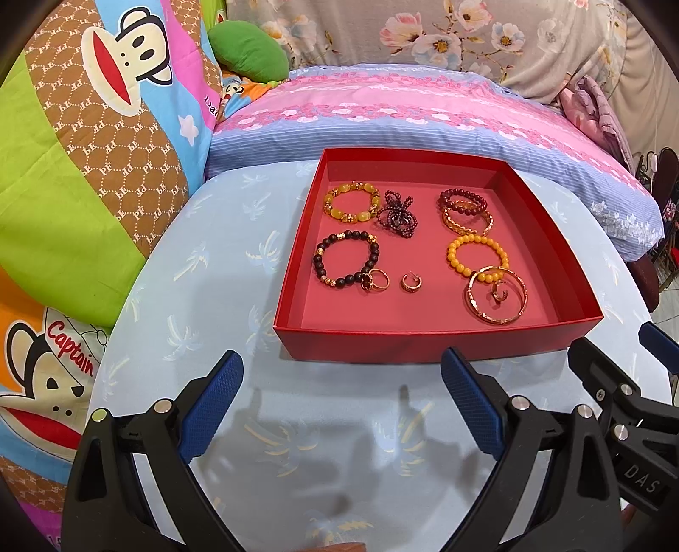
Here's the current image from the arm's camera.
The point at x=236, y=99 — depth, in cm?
Depth: 51.7 cm.
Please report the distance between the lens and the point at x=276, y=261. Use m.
0.245 m.
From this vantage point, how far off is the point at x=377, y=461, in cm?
The depth is 13.3 cm.
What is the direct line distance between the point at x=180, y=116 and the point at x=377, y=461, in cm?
About 50.2 cm.
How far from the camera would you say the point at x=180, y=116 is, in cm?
It's roughly 30.7 cm from the lens.
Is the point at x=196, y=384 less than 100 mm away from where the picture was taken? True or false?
True.
